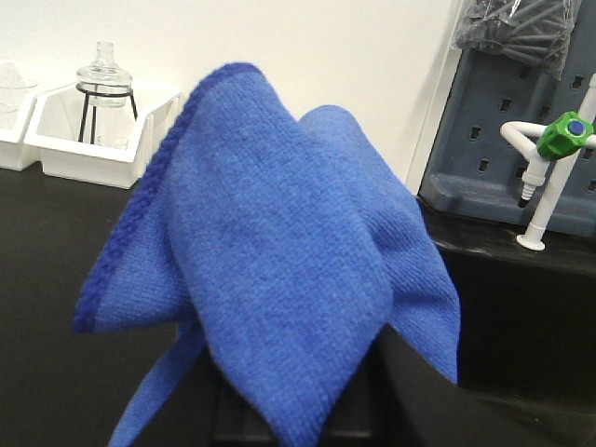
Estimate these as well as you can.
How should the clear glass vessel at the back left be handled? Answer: Gently, as it could break
Judging from the image, how far is the green-handled tap near x=559, y=140 from the blue cloth near x=280, y=270? Report lengths in centimeters. Reply in plain English. Answer: A straight line from the green-handled tap near x=559, y=140 to the blue cloth near x=280, y=270 would be 50.4 centimetres long.
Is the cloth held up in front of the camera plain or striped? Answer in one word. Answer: Plain
Could you estimate how far the green-handled tap near x=559, y=140 is from the camera? Report lengths in centimeters. Reply in plain English. Answer: The distance between the lens and the green-handled tap near x=559, y=140 is 49.7 centimetres.
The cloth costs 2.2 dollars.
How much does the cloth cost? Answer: 2.2 dollars
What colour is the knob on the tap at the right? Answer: Green
8 centimetres: is the point at x=417, y=340 farther than that from the camera? Write 1 for yes and 0 for no. Answer: 1
Say which is more distant from the camera: the blue cloth near x=280, y=270 or the point at x=52, y=51. Reply in plain English. Answer: In this photo, of the blue cloth near x=280, y=270 and the point at x=52, y=51, the more distant one is the point at x=52, y=51.
